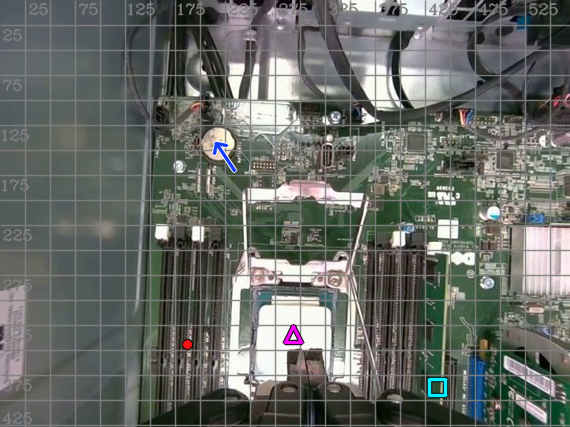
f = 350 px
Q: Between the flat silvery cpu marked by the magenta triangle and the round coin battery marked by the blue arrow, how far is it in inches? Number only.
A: 5
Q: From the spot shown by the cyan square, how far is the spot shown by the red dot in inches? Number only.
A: 6
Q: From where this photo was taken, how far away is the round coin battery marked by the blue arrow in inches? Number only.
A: 8
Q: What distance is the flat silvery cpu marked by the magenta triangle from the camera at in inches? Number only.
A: 8
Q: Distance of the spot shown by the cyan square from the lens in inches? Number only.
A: 7
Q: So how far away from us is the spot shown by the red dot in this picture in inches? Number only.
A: 8
